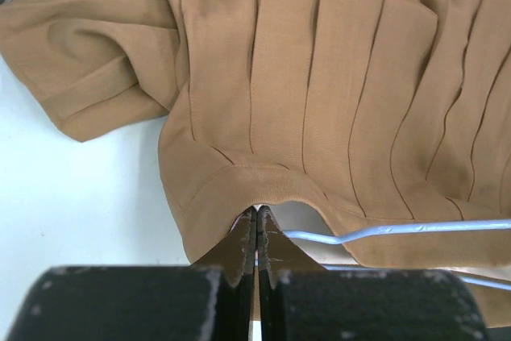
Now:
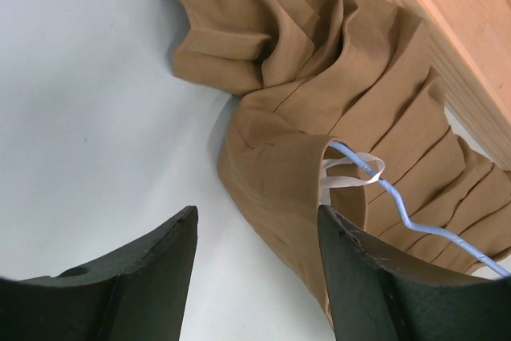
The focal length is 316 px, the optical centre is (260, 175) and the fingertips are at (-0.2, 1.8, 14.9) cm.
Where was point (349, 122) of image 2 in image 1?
[262, 83]
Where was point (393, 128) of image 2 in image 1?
[316, 48]
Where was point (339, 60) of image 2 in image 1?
[190, 46]
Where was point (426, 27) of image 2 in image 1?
out of view
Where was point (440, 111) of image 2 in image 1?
out of view
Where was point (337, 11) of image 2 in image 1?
out of view
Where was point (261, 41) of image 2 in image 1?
[122, 63]
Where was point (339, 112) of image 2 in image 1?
[246, 81]
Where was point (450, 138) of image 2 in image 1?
[392, 3]
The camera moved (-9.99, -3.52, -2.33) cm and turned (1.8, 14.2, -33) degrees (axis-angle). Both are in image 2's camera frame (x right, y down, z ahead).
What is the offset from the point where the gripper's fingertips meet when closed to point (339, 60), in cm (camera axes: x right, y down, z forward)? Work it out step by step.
In image 1: (190, 46)
Lens distortion: small
Without the rotation = (190, 46) rotated by (-1.8, -14.2, 33) degrees = (194, 10)
Shift in x = 194 - 339 = -145 px
Pixels from centre = 194 - 260 = -66 px
Depth = (focal length * move right - pixels from centre * move ahead) / shift = (316 * (-9.99) - (-66) * (-2.33)) / (-145) = (-3156.84 - 153.78) / (-145) = -3310.62 / (-145) = 22.8 cm
Right of the camera = (x - centre x) * depth / focal length = (339 - 260) * 22.8 / 316 = 5.7 cm
Down from the camera = (y - centre y) * depth / focal length = (60 - 175) * 22.8 / 316 = -8.3 cm
From the fingertips = (right, down, depth) - fingertips = (5.7, -8.3, 22.8) - (-0.2, 1.8, 14.9) = (5.9, -10.1, 7.9) cm
Is that point where the fingertips would close? no
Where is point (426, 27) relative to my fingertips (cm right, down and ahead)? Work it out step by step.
In image 1: out of view, so can't triangulate
Depth: about 28.7 cm
Right of the camera: about 15.3 cm
Down from the camera: about -13.6 cm
From the fingertips = (right, down, depth) - fingertips = (15.3, -13.6, 28.7) - (-0.2, 1.8, 14.9) = (15.5, -15.4, 13.8) cm
Is that point where the fingertips would close? no
